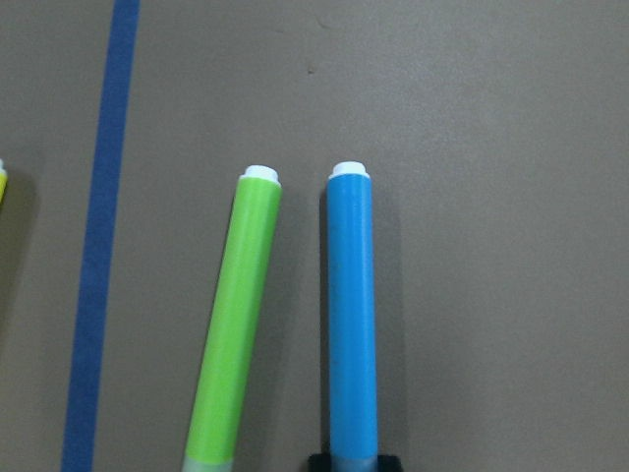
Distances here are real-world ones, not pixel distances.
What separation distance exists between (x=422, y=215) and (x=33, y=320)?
142mm

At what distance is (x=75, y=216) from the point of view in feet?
0.533

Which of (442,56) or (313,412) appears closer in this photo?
(313,412)

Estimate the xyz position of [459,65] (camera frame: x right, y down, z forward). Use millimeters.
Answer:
(57, -67, 180)

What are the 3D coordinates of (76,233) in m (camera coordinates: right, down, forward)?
(-0.085, 0.000, 0.161)

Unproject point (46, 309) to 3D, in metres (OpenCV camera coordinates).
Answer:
(-0.093, 0.026, 0.156)

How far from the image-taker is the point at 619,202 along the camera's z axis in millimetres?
172

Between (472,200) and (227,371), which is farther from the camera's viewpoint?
(472,200)

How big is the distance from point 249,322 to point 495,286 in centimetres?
8.9

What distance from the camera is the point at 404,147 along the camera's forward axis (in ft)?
0.566

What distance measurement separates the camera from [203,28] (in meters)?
0.177

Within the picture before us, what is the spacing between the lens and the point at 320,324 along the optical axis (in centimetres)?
15.9

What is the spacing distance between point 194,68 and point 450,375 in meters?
0.148

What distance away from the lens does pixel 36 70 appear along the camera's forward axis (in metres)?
0.171

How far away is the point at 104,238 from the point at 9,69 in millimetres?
77

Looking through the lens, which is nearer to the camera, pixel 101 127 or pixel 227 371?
pixel 227 371

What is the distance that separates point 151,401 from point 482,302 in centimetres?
12.0

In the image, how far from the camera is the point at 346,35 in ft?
0.589

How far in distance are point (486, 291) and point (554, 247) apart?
0.104ft

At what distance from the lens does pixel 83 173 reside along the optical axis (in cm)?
16.5

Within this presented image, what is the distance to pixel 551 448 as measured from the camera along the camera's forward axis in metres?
0.155
